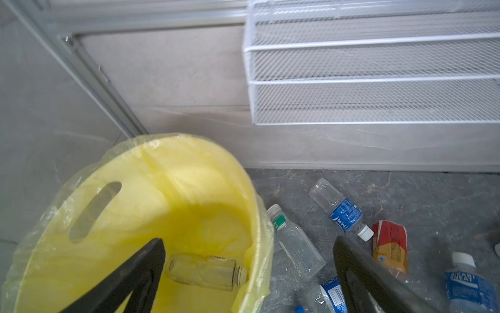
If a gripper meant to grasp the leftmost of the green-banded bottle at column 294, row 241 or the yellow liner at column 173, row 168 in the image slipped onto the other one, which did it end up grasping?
the green-banded bottle
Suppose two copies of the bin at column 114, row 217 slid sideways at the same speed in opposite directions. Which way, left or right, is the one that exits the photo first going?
left
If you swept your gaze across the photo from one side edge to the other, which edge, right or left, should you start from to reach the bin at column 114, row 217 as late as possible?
right
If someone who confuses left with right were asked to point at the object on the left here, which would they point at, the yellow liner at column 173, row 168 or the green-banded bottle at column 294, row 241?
the green-banded bottle
